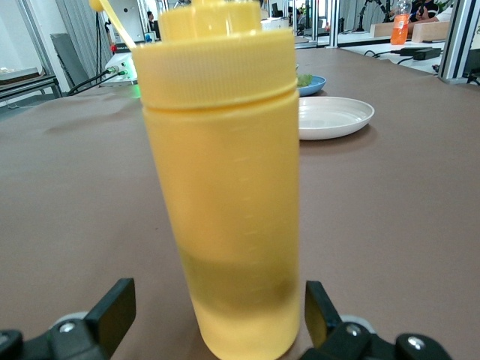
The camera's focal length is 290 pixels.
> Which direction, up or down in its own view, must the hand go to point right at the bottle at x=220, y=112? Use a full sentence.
Seen from the hand camera, aiming at the bottle at x=220, y=112 calls for a shift up.
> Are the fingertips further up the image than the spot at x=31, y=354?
Yes.
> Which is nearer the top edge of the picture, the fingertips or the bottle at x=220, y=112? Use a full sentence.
The bottle at x=220, y=112 is nearer the top of the picture than the fingertips.
